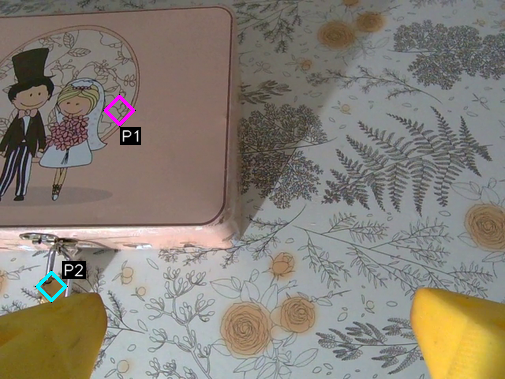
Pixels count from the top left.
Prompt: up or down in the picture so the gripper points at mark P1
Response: up

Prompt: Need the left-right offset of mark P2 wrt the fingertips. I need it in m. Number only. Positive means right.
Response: -0.156

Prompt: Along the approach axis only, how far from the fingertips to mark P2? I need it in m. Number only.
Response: 0.111

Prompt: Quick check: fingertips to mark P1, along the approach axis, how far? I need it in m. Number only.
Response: 0.144

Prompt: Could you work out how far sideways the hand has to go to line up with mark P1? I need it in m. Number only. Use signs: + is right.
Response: -0.093

